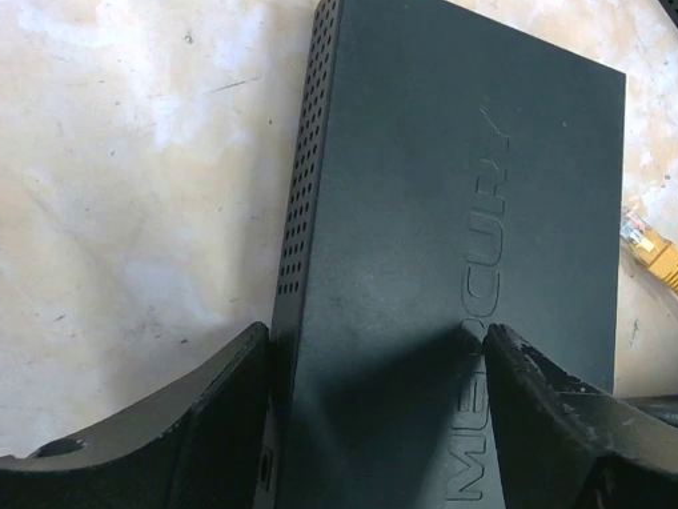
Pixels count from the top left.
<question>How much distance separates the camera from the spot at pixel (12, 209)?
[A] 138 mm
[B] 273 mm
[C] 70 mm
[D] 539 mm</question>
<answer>A</answer>
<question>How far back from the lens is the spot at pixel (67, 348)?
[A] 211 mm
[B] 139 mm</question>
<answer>B</answer>
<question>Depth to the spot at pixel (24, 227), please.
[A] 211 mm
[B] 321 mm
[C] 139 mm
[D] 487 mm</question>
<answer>C</answer>
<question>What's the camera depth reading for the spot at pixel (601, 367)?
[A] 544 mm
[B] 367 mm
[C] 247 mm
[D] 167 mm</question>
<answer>D</answer>
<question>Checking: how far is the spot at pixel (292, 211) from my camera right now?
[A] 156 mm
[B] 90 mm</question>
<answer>A</answer>
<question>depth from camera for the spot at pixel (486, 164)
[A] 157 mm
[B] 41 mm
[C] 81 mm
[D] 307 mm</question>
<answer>A</answer>
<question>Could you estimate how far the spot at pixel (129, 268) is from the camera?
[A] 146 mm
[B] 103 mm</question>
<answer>A</answer>
